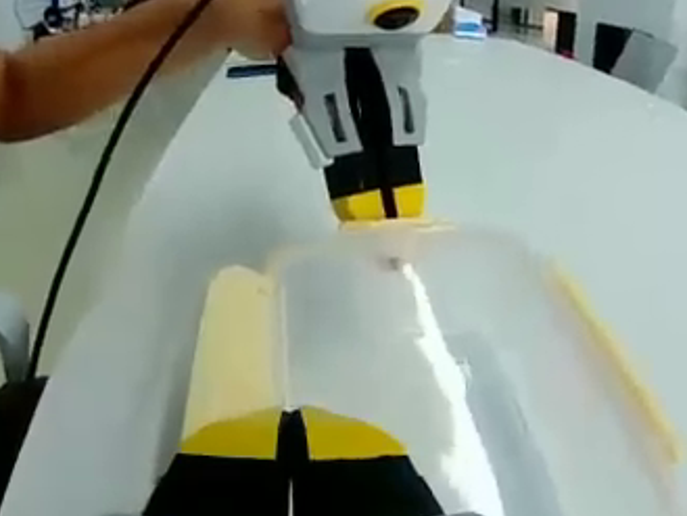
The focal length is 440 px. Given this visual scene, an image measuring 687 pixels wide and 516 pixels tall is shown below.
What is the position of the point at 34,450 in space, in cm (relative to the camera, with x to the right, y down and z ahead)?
(-16.7, 11.4, 18.5)

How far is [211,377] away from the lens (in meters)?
0.133

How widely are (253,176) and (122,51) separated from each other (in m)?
0.228

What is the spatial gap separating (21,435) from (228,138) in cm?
45.4

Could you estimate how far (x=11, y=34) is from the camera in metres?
3.765

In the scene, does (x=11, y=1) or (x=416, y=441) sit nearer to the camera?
(x=416, y=441)

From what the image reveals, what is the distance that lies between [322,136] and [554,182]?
0.356 metres

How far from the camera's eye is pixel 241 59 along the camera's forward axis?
1067 millimetres

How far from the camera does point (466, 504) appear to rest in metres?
0.183

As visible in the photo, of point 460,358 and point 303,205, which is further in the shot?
point 303,205

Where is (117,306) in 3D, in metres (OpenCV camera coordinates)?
(-0.163, 0.038, 0.292)

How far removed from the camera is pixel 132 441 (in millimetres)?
203

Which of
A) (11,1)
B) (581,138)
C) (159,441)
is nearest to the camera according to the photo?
(159,441)

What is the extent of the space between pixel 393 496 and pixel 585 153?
62.0 cm

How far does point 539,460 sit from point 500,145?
1.512 ft

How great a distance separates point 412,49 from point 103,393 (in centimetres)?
27.7

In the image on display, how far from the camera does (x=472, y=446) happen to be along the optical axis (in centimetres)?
21.1

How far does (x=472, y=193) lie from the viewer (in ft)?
1.454

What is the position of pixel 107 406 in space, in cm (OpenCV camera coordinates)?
(-13.3, 9.0, 22.0)

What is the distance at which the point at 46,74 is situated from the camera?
0.263 metres

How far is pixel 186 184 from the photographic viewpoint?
1.501ft

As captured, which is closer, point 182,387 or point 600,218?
point 182,387

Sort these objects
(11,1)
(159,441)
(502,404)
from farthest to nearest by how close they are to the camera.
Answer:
1. (11,1)
2. (502,404)
3. (159,441)
